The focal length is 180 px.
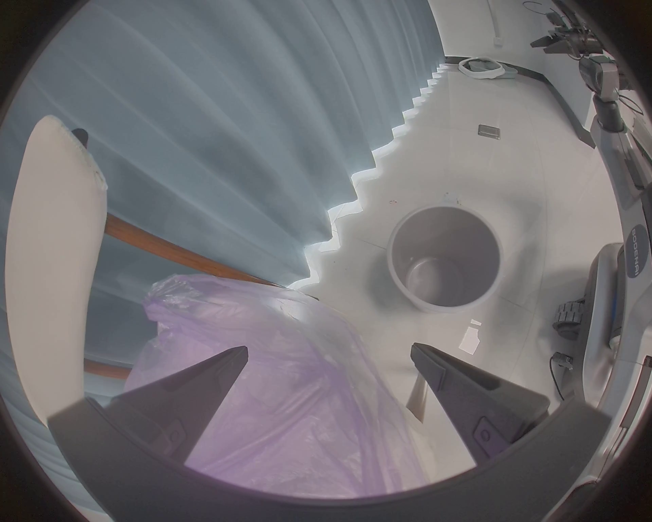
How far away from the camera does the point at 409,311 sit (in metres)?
0.566

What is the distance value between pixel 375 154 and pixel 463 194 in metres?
0.591

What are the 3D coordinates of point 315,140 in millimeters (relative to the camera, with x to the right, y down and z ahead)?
(-35, -425, 545)

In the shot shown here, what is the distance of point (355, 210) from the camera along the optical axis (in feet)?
2.878

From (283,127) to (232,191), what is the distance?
27.2 cm

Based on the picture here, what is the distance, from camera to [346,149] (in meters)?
0.775

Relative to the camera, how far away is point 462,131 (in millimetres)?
685

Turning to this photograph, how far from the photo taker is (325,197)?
820mm

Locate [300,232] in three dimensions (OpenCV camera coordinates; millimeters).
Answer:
(-117, -132, 780)

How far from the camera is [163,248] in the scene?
0.260 metres

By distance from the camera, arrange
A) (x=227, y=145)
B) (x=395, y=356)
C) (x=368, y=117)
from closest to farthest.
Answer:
(x=227, y=145), (x=395, y=356), (x=368, y=117)

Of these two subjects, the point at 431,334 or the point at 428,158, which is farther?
the point at 428,158

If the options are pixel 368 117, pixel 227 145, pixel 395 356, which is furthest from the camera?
pixel 368 117

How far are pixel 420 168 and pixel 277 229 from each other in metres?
0.758

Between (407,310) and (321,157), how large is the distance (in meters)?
0.646

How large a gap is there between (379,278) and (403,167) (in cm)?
60.6

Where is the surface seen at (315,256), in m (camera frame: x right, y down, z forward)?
(-0.055, -0.025, 0.908)

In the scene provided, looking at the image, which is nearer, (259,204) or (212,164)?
(212,164)

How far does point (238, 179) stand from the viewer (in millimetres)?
478

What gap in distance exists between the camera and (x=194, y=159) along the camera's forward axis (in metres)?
0.369

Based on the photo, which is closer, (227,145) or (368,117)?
(227,145)

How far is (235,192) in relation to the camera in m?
0.513

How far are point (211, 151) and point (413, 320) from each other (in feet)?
2.631
